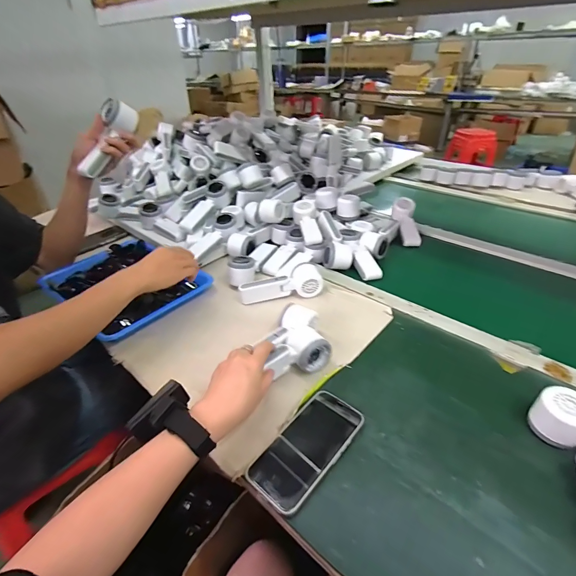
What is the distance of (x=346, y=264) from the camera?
778mm

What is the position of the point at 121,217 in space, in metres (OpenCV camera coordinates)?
(-0.510, -0.217, 1.045)

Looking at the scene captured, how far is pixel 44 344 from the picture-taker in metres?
0.433

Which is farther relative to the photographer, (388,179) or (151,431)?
(388,179)

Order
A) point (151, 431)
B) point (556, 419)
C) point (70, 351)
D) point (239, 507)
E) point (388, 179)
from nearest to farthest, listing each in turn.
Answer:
point (151, 431), point (556, 419), point (70, 351), point (239, 507), point (388, 179)

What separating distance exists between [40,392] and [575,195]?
1.580m

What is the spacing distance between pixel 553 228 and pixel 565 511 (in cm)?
99.8

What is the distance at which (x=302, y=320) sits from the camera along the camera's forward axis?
1.893 feet

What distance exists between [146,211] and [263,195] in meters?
0.325

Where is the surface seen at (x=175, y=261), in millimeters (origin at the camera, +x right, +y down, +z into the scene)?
(-207, -49, 626)

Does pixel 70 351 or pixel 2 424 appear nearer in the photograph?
pixel 70 351

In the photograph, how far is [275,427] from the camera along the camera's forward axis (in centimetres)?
46.6

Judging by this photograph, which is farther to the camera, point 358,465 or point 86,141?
point 86,141

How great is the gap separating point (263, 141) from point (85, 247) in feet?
2.048

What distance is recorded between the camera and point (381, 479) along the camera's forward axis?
419mm

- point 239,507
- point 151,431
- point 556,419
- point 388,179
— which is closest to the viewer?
point 151,431

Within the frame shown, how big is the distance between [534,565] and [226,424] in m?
0.339

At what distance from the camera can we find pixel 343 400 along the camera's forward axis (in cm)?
50.0

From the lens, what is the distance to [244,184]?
3.073 ft

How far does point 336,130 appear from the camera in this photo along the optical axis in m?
1.365

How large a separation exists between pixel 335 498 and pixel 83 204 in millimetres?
795

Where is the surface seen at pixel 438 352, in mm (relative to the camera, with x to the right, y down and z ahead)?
(246, 105, 563)

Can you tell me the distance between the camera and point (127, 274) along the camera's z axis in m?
0.547
